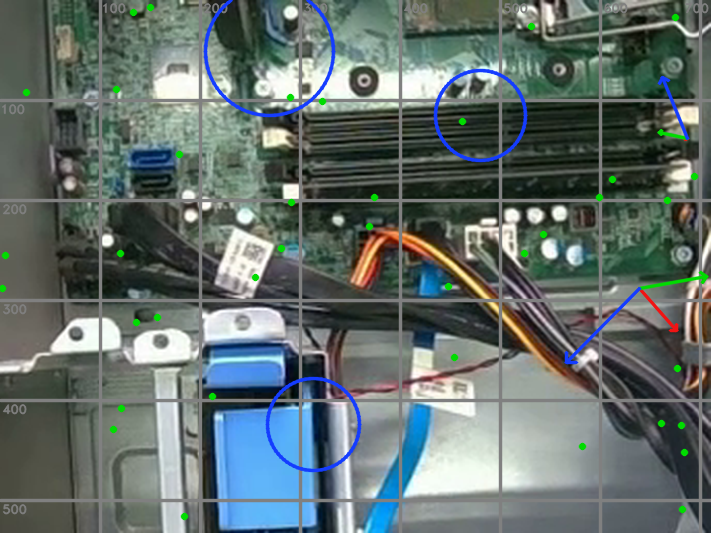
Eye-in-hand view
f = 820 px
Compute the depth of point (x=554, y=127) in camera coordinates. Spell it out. thirty-three centimetres
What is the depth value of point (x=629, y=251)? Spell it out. thirty-three centimetres
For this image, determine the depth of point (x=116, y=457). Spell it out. thirty-two centimetres
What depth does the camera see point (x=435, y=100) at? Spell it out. thirty-three centimetres
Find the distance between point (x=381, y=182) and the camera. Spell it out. thirty-one centimetres
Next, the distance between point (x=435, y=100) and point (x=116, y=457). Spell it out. nineteen centimetres
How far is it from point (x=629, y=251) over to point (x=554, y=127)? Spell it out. six centimetres
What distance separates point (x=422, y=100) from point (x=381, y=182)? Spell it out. four centimetres
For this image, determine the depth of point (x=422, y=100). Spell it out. thirty-three centimetres
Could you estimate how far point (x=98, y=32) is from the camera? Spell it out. thirty-two centimetres
